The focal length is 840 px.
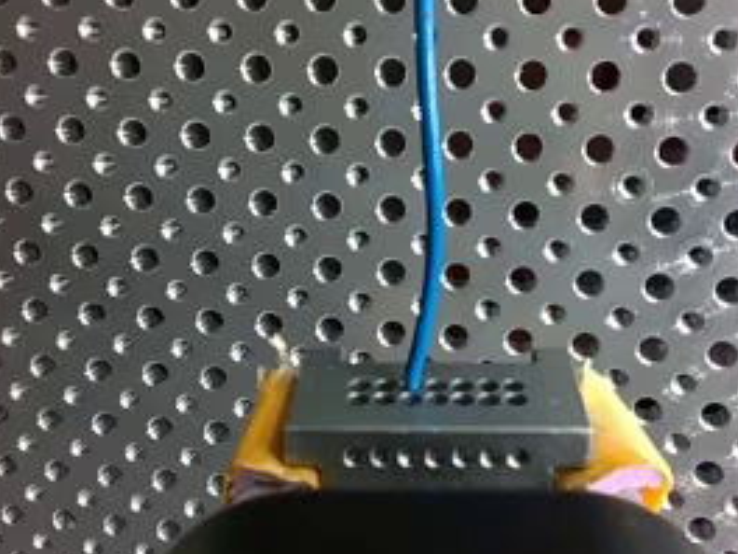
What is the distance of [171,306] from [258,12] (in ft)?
0.32

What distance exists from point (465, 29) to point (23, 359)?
0.18m

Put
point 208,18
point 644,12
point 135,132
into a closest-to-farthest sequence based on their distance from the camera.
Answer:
point 644,12 → point 208,18 → point 135,132

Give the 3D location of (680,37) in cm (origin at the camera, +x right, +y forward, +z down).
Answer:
(8.4, 22.3, -6.5)

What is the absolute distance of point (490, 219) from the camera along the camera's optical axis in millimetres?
249

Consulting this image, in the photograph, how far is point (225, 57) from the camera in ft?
0.82

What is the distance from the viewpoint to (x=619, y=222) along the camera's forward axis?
9.49 inches

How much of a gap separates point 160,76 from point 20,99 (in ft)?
0.15

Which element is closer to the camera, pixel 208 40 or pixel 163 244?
pixel 208 40

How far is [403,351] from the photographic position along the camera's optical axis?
10.50 inches

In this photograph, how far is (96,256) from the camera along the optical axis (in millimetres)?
283

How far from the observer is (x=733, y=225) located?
241 mm

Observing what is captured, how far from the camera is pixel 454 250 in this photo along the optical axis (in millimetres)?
254

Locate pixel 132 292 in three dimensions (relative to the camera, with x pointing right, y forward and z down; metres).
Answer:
(-0.077, 0.280, 0.005)

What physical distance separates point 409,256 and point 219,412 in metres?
0.09

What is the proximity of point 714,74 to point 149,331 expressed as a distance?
0.626ft

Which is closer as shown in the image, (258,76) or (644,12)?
(644,12)

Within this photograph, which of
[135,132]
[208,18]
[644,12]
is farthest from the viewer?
[135,132]

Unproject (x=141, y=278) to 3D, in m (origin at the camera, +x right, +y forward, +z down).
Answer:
(-0.073, 0.278, 0.000)

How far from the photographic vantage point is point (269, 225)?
0.864 ft

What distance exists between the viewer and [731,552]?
26.9 centimetres

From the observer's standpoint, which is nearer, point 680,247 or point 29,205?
point 680,247
